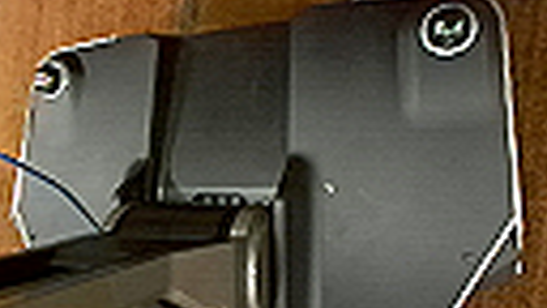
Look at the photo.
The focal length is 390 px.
**Question:** For this image, determine the depth of the spot at (450, 198). In cm, please. Number only.
**Answer:** 37.1

**Question:** Quick one: the spot at (151, 57) nearer the lens than the spot at (386, 40)?
**Answer:** nope

**Question:** Straight-line distance, the spot at (408, 160) to the spot at (386, 40) in cm? Number only.
**Answer:** 13.5

**Question:** So how far away from us is the spot at (420, 104) in this picture in cm? Number only.
**Answer:** 39.7

**Question:** i need the depth for the spot at (408, 160)
In cm, please. Number only.
**Answer:** 39.0

**Question:** Estimate the camera's range to the spot at (450, 49). In cm, please. Number only.
**Answer:** 39.3

